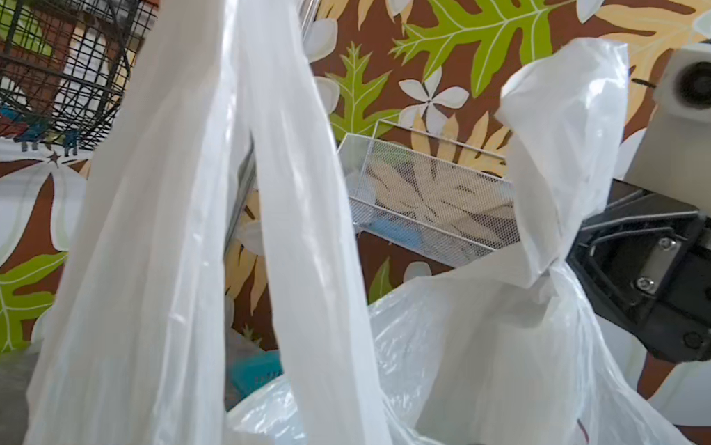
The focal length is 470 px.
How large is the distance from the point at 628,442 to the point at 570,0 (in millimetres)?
624

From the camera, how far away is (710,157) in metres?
0.26

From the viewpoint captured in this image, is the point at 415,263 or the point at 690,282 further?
the point at 415,263

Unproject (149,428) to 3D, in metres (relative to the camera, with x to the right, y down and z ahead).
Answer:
(-0.050, 0.046, 0.107)

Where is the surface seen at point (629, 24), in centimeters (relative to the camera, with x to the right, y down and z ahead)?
(34.7, -24.1, 65.8)

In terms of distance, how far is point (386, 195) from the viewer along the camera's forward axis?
2.505 feet

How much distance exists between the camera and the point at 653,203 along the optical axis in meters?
0.26

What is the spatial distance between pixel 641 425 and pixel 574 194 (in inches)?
3.50

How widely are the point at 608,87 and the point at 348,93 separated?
0.61 metres

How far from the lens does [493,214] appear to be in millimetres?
716

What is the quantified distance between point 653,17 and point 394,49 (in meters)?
0.33

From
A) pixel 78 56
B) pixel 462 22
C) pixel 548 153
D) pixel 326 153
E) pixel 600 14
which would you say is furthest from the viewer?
pixel 462 22

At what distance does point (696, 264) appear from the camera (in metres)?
0.26

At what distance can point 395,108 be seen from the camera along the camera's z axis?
0.76 m

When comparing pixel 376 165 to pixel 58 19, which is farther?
pixel 376 165

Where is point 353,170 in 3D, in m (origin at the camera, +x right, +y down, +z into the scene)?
(-0.009, -0.077, 0.742)

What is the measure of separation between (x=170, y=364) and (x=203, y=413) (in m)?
0.01

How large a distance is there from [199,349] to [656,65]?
711 mm

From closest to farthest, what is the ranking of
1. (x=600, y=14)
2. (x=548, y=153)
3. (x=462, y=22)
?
(x=548, y=153)
(x=600, y=14)
(x=462, y=22)

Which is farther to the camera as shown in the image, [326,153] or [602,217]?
[602,217]

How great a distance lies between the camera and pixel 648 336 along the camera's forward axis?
268 mm

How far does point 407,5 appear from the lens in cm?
75.0

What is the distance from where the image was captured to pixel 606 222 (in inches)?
9.14
